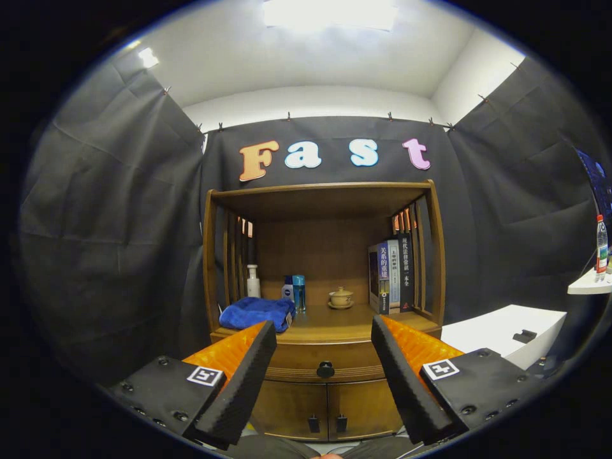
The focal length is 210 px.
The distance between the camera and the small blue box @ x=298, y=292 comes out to 68.6 cm.
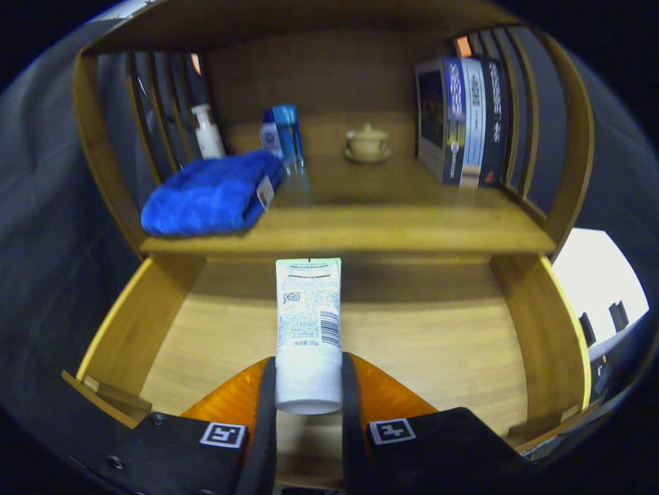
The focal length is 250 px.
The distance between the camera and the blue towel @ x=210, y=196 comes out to 26.6 cm.
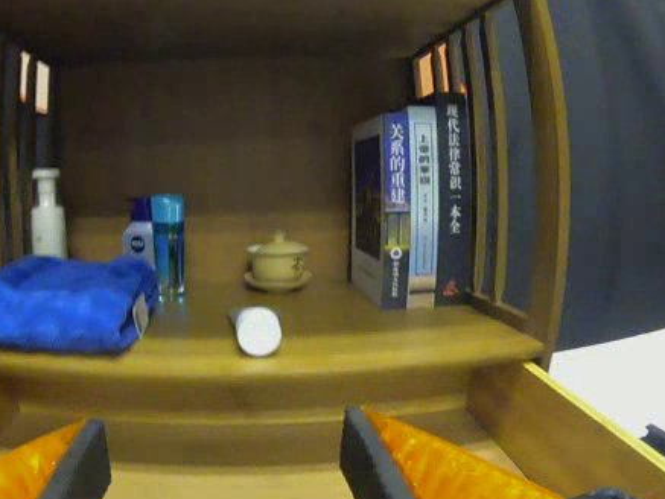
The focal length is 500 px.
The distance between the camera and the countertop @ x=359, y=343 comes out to 45.9 cm.
